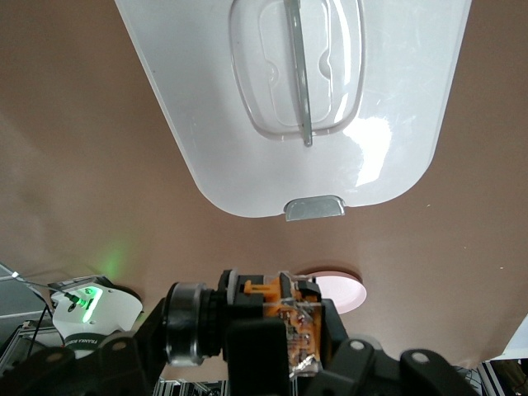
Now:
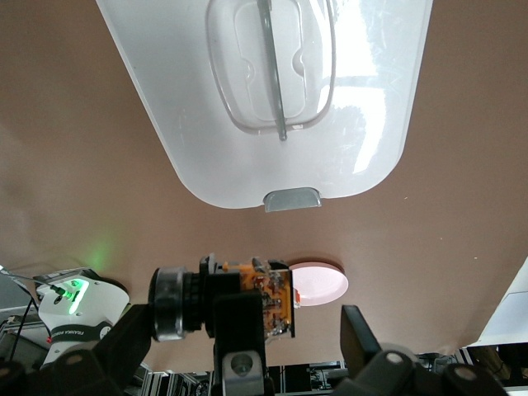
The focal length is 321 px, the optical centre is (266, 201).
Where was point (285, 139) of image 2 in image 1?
[310, 144]
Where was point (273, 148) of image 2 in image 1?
[296, 155]
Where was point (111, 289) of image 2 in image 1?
[125, 297]
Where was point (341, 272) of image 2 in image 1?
[360, 282]
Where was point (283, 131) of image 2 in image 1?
[309, 136]
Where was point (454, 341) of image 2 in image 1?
[477, 354]
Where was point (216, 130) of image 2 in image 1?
[236, 136]
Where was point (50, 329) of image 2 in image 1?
[64, 337]
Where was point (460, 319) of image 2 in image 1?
[484, 332]
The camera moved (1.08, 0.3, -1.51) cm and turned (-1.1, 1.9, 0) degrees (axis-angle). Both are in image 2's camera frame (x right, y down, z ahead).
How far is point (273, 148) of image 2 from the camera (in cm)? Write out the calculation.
Same point in image 1: (296, 155)
Lens distortion: small
Corrected for the turn = (296, 155) rotated by (1.1, -1.9, 0) degrees = (285, 149)
Parallax in x = 285 - 273 = 12 px
Pixels from centre = 285 - 266 = 19 px
Depth = (focal length × move right - pixels from centre × move ahead) / parallax = (321 × 1.08 - 19 × (-1.51)) / 12 = (346.68 - (-28.69)) / 12 = 375.37 / 12 = 31.3 cm
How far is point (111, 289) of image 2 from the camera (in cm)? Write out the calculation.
Same point in image 1: (125, 297)
Lens distortion: small
Corrected for the turn = (125, 297) rotated by (1.1, -1.9, 0) degrees = (113, 292)
Parallax in y = 292 - 289 = 3 px, too small to triangulate
Depth ≈ 77.1 cm
